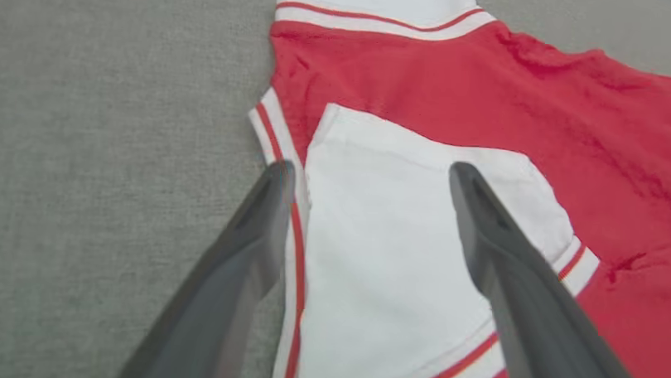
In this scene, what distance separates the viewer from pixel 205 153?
18.8 cm

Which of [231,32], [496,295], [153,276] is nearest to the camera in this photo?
[496,295]

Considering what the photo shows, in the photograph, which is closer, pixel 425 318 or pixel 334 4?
pixel 425 318

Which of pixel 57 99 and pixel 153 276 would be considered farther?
pixel 57 99

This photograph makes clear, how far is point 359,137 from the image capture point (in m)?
0.198

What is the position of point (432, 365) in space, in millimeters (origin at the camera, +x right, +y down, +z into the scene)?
(38, 69, 162)

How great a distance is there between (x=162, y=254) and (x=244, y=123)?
6.9 centimetres

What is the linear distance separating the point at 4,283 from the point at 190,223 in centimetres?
6.2

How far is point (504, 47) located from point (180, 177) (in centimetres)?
21.9

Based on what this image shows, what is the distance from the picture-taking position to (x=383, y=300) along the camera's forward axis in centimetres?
17.1

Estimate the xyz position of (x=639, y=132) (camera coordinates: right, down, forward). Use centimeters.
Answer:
(21.8, -3.9, 26.4)

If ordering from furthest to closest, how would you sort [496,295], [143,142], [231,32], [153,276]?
1. [231,32]
2. [143,142]
3. [153,276]
4. [496,295]

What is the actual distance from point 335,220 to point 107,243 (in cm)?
8.7

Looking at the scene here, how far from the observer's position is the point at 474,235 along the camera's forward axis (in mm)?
84

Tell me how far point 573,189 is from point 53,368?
0.825 ft

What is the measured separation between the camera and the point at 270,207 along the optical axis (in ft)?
0.287

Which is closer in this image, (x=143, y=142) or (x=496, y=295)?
(x=496, y=295)

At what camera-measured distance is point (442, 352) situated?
0.541 ft

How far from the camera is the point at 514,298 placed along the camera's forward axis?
0.069 m

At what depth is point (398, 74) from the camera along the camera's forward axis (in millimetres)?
227

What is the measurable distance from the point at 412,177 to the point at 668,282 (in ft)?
0.507

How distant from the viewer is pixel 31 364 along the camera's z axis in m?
0.146

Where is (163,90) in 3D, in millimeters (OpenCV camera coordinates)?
(-81, -47, 198)
